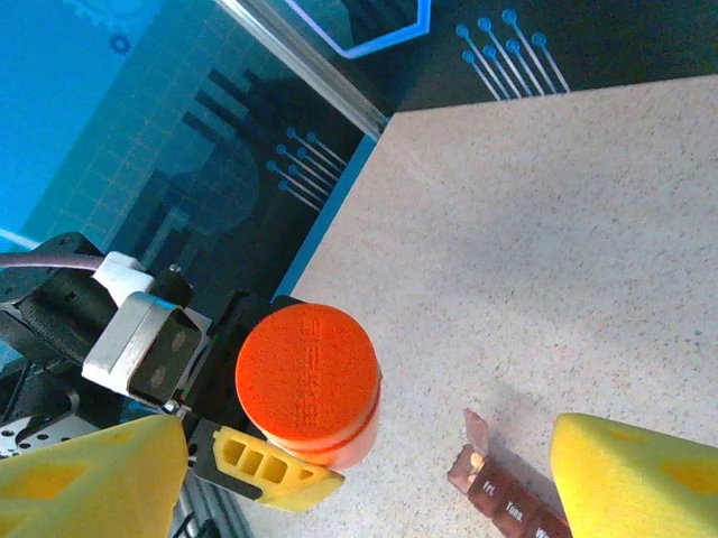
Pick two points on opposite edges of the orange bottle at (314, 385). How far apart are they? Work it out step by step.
Physical size ~ 5.0 cm
Edges: (236, 380), (379, 390)
Size in the image = sqrt((379 - 236)**2 + (390 - 380)**2) = 143 px
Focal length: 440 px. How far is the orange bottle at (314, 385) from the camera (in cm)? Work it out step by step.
Distance from the camera = focal length * physical size / size in the image = 440 * 5.0 / 143 = 15.4 cm
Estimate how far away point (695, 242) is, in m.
0.367
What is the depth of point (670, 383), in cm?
33.4
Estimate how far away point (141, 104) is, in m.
0.688
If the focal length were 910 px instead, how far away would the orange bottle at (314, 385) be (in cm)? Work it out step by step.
Distance from the camera = focal length * physical size / size in the image = 910 * 5.0 / 143 = 31.8 cm
